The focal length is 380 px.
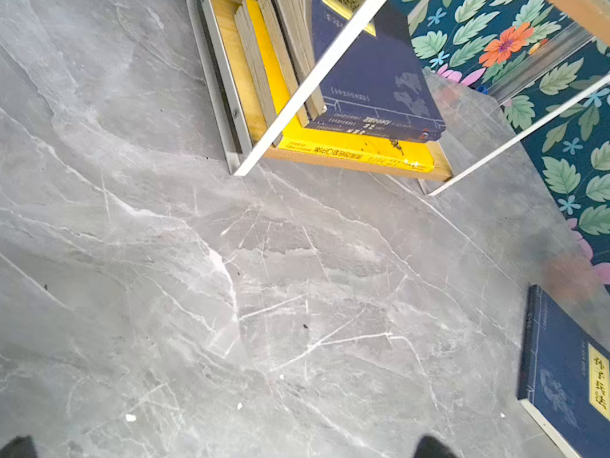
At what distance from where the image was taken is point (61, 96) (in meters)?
0.25

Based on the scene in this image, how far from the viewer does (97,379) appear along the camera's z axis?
0.19m

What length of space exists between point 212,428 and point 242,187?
0.586ft

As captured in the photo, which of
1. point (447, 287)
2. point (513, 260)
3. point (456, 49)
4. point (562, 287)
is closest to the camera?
point (447, 287)

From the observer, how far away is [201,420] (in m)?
0.22

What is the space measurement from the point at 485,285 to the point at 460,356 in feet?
0.40

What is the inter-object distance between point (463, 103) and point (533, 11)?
0.17 metres

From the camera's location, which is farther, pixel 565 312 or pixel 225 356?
pixel 565 312

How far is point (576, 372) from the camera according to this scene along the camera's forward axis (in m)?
0.51

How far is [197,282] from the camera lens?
0.26m

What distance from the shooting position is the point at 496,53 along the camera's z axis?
2.687 feet

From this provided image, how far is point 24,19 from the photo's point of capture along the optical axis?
0.26 m

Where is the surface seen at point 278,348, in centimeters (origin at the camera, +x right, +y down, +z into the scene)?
(-2.2, 8.1, 27.5)

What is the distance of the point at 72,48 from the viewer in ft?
0.89

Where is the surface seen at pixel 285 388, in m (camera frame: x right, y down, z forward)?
(-0.016, 0.104, 0.265)

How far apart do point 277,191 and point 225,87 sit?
9.5 centimetres

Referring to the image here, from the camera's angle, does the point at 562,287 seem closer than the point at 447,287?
No

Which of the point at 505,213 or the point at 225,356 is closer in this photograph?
the point at 225,356

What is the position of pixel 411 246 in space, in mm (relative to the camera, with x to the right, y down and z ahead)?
(107, 19, 441)

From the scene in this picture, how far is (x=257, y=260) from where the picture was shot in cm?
29.8

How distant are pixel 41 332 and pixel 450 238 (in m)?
0.45

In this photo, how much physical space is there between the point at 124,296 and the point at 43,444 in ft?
0.27

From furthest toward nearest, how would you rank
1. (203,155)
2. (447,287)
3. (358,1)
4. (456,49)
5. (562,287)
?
(456,49) → (562,287) → (447,287) → (358,1) → (203,155)
